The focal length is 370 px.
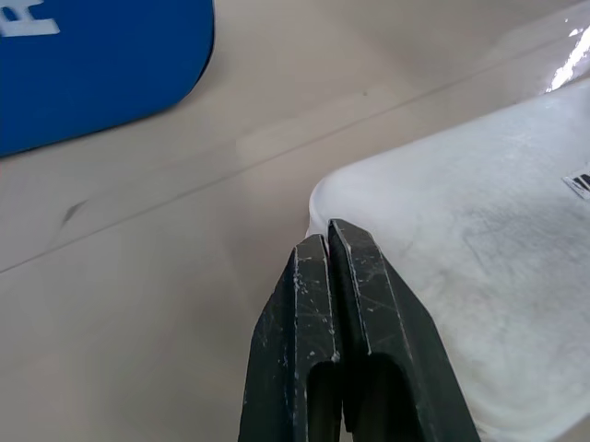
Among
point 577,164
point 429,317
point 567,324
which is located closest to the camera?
point 429,317

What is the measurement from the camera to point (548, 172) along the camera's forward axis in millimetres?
123

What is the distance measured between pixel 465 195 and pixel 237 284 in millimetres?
80

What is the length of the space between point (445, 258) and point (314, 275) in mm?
49

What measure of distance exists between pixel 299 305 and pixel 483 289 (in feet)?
0.194

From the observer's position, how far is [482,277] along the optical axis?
98 mm

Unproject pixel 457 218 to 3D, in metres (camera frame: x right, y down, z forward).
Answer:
(0.049, -0.001, 0.109)

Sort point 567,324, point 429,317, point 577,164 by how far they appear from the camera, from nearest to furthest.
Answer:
1. point 429,317
2. point 567,324
3. point 577,164

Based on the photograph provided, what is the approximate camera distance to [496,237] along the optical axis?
10.6 centimetres

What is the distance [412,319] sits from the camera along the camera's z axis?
0.062 m

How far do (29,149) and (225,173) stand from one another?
0.105 meters

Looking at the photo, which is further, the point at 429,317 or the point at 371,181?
the point at 371,181

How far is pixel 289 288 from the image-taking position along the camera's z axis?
0.068 metres

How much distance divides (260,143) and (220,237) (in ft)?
0.206

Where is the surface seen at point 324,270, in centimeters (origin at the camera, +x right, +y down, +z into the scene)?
(0.6, 0.9, 7.2)

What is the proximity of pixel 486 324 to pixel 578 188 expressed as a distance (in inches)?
2.60

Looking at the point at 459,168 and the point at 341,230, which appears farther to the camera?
the point at 459,168

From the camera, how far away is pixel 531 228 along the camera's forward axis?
10.8cm

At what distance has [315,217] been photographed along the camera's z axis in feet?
0.376

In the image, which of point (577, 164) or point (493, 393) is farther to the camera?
point (577, 164)

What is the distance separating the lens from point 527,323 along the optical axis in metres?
0.091

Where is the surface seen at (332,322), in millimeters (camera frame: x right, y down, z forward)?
(6, 17, 61)

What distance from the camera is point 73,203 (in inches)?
6.33
